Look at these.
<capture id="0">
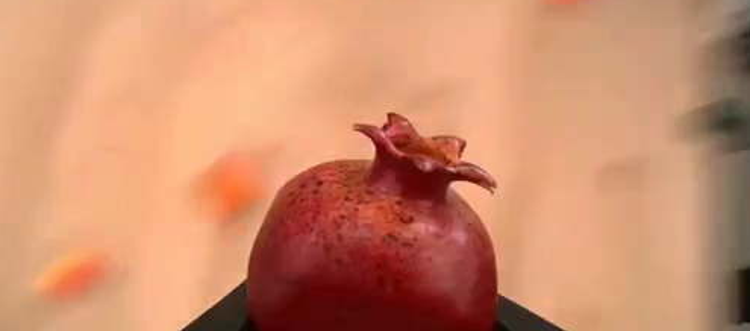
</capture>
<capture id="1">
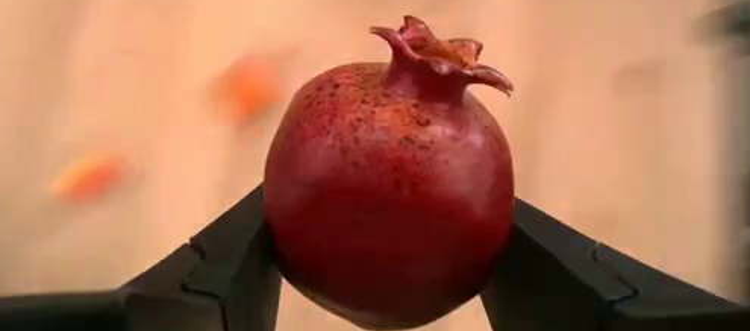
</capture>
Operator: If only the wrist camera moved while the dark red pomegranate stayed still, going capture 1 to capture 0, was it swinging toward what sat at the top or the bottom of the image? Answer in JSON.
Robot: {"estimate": "the top"}
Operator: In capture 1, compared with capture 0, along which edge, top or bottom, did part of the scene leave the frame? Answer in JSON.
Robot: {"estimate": "top"}
